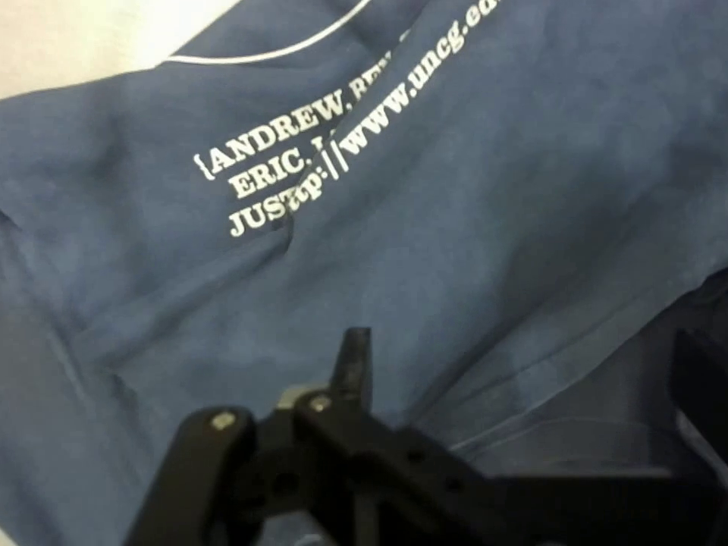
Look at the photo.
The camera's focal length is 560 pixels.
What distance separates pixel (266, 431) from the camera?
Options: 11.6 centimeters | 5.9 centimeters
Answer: 11.6 centimeters
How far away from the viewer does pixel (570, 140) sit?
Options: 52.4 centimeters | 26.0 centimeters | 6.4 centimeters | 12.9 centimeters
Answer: 26.0 centimeters
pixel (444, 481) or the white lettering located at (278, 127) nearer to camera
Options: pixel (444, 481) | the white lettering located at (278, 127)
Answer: pixel (444, 481)
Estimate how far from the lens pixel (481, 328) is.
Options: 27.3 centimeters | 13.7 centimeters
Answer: 27.3 centimeters
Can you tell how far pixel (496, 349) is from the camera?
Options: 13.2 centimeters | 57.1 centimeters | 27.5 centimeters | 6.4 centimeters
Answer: 27.5 centimeters
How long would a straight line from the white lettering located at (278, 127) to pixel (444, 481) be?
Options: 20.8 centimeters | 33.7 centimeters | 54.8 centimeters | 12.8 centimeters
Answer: 20.8 centimeters
